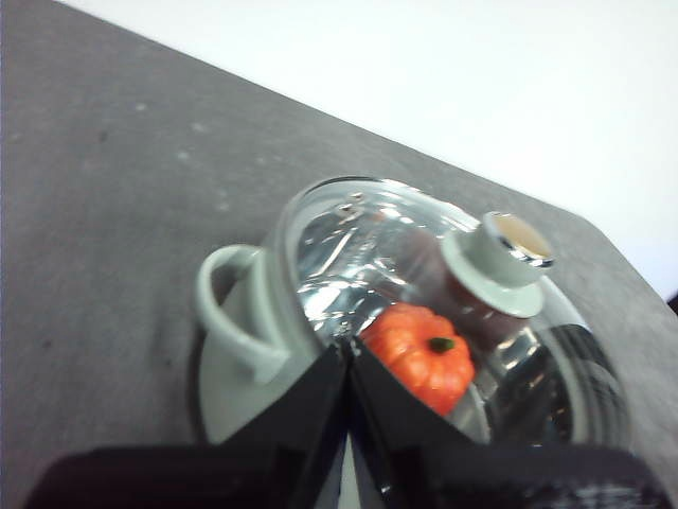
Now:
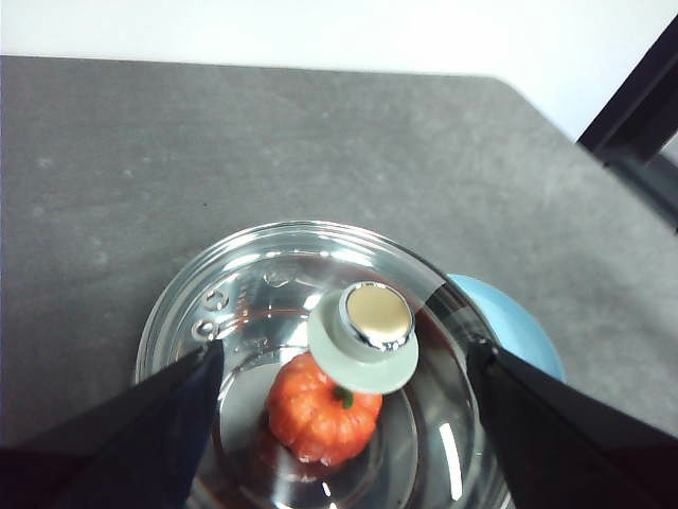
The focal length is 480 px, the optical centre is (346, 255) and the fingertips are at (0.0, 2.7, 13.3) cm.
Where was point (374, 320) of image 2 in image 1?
[518, 238]
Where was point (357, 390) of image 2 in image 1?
[482, 303]
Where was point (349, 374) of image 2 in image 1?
[479, 285]
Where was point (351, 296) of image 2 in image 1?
[496, 216]
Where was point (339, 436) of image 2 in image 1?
[429, 380]
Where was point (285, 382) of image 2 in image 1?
[385, 318]
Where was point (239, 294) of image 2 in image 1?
[359, 242]
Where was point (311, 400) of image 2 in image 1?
[409, 336]
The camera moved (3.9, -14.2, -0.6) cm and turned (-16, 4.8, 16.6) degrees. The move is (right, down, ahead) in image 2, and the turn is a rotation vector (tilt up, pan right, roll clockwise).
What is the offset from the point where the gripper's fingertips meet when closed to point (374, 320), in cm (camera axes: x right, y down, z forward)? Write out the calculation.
Same point in image 1: (518, 238)
Lens distortion: small
Corrected for the turn = (518, 238) rotated by (16, -4.8, -16.6) degrees = (451, 57)
Parallax in y = 57 - 320 = -263 px
Pixels from centre = 57 - 255 = -198 px
Depth = (focal length * move down - pixels from centre * move ahead) / parallax = (480 * (-14.2) - (-198) * (-0.6)) / (-263) = (-6816 - 118.8) / (-263) = -6934.8 / (-263) = 26.4 cm
Right of the camera = (x - centre x) * depth / focal length = (374 - 346) * 26.4 / 480 = 1.5 cm
Down from the camera = (y - centre y) * depth / focal length = (320 - 255) * 26.4 / 480 = 3.6 cm
From the fingertips = (right, down, depth) - fingertips = (1.5, 3.6, 26.4) - (0.0, 2.7, 13.3) = (1.5, 0.9, 13.1) cm
If I closed now, would that point be between the fingertips? no
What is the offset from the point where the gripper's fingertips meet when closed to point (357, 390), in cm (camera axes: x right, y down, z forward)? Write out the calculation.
Same point in image 1: (482, 303)
Lens distortion: small
Corrected for the turn = (482, 303) rotated by (16, -4.8, -16.6) degrees = (431, 135)
Parallax in y = 135 - 390 = -255 px
Pixels from centre = 135 - 255 = -120 px
Depth = (focal length * move down - pixels from centre * move ahead) / parallax = (480 * (-14.2) - (-120) * (-0.6)) / (-255) = (-6816 - 72) / (-255) = -6888 / (-255) = 27.0 cm
Right of the camera = (x - centre x) * depth / focal length = (357 - 346) * 27.0 / 480 = 0.6 cm
Down from the camera = (y - centre y) * depth / focal length = (390 - 255) * 27.0 / 480 = 7.6 cm
From the fingertips = (right, down, depth) - fingertips = (0.6, 7.6, 27.0) - (0.0, 2.7, 13.3) = (0.6, 4.9, 13.7) cm
If I closed now, would that point be between the fingertips? no
